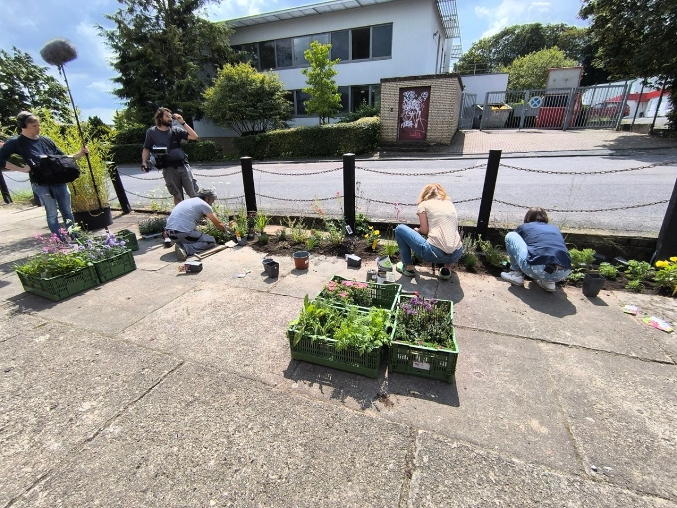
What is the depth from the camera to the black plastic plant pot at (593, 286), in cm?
351.0
